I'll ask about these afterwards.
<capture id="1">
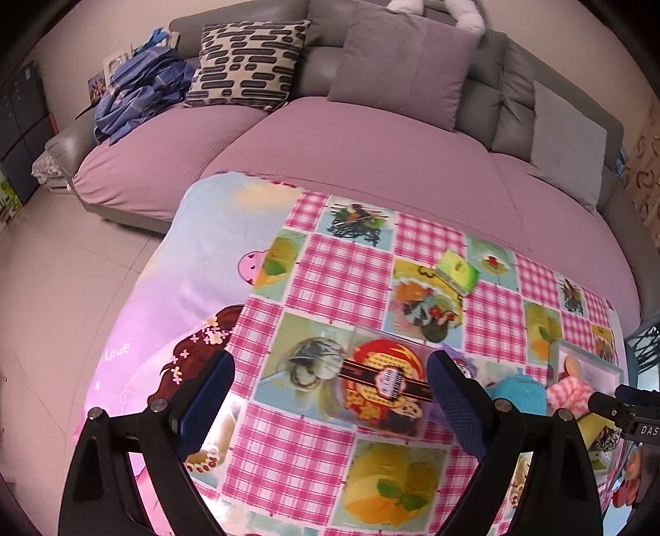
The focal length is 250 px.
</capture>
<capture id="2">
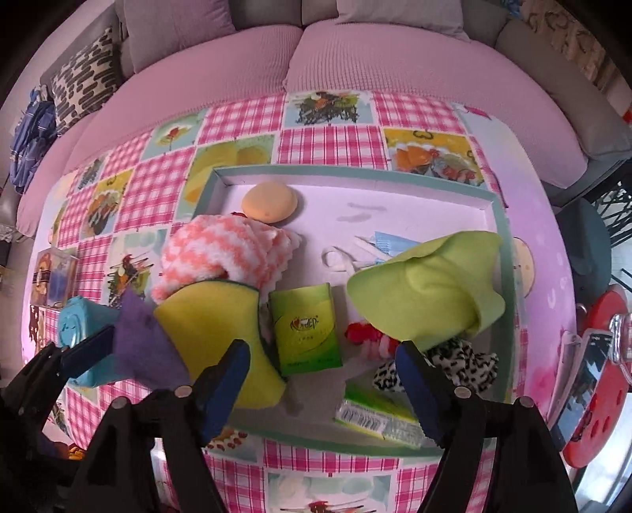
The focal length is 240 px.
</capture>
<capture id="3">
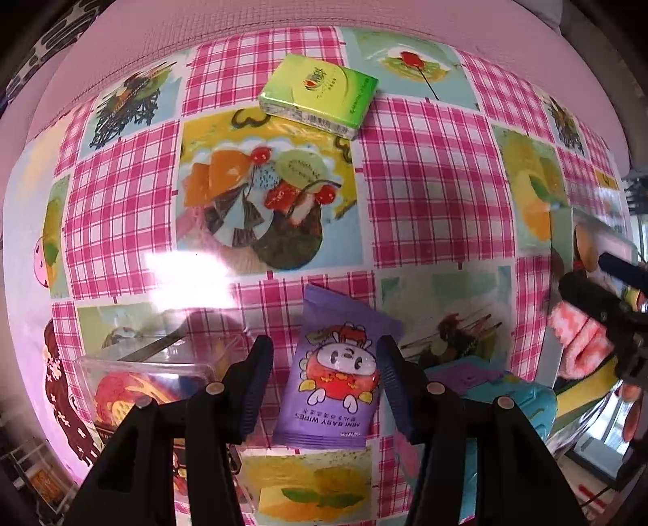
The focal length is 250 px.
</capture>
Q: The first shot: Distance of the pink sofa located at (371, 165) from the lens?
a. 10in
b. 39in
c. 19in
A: c. 19in
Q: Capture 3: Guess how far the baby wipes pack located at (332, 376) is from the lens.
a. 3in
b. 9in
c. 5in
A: c. 5in
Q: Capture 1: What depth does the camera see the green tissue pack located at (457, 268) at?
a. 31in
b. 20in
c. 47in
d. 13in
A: d. 13in
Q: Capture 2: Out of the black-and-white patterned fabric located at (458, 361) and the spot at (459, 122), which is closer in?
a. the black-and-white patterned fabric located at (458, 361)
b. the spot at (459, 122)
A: a. the black-and-white patterned fabric located at (458, 361)
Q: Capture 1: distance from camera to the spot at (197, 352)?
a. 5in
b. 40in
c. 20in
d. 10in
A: d. 10in
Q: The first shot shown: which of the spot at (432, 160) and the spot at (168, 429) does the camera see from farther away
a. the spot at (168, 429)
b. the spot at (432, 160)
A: b. the spot at (432, 160)
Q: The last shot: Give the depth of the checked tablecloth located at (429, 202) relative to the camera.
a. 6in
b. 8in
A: a. 6in
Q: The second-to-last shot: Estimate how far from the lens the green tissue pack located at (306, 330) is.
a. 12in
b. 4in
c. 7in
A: c. 7in
